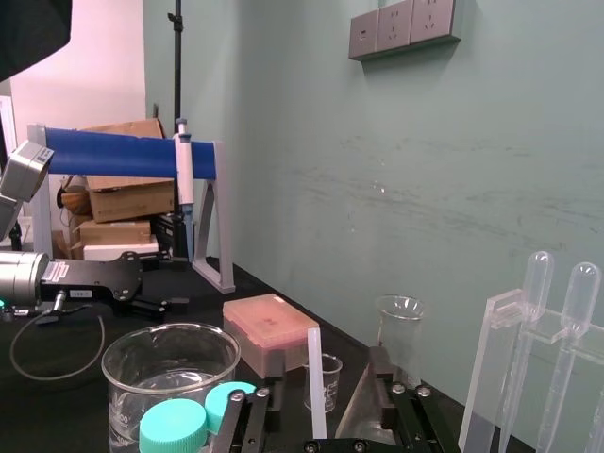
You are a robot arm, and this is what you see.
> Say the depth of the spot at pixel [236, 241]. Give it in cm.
Estimated at 149.7 centimetres.
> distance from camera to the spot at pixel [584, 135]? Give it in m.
The depth is 0.530 metres.
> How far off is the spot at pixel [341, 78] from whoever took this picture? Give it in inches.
Estimated at 36.8 inches.
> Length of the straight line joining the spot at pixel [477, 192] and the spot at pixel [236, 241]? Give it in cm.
The distance is about 102.2 centimetres.
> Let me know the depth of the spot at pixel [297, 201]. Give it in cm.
It's 112.9 centimetres away.
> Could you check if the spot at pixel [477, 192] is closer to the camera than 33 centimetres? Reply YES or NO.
NO.
